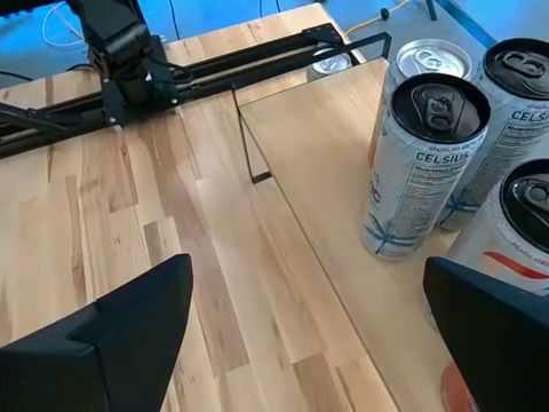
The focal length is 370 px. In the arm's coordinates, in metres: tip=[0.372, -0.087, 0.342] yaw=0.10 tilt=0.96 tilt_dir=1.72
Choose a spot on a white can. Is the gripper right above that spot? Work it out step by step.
White can: at (548, 229)
Spot straight below the gripper: (317, 407)
Gap right in the image ≈ 0.105 m
Gap up in the image ≈ 0.039 m
Image right, in the arm's axes = (cos(yaw), sin(yaw)) = (cos(0.10), sin(0.10)) = (0.995, 0.100)
Image up, in the arm's axes = (-sin(yaw), cos(yaw)) = (-0.100, 0.995)
Move = gap right × image right + gap up × image up = 0.105 × (0.995, 0.100) + 0.039 × (-0.100, 0.995) = (0.101, 0.049) m
Goal = tip + move = (0.372, -0.087) + (0.101, 0.049) = (0.473, -0.038) m
Length of the move = √(0.101² + 0.049²) = 0.112 m
Lined up (within 0.02 m)? 0.112 ≥ 0.02, so no
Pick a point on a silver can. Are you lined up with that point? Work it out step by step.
Silver can: at (437, 110)
Spot straight below the gripper: (317, 407)
Gap right in the image ≈ 0.072 m
Gap up in the image ≈ 0.114 m
Image right, in the arm's axes = (cos(yaw), sin(yaw)) = (cos(0.10), sin(0.10)) = (0.995, 0.100)
Image up, in the arm's axes = (-sin(yaw), cos(yaw)) = (-0.100, 0.995)
Move = gap right × image right + gap up × image up = 0.072 × (0.995, 0.100) + 0.114 × (-0.100, 0.995) = (0.060, 0.121) m
Goal = tip + move = (0.372, -0.087) + (0.060, 0.121) = (0.432, 0.034) m
Length of the move = √(0.060² + 0.121²) = 0.135 m
Lined up (within 0.02 m)? 0.135 ≥ 0.02, so no
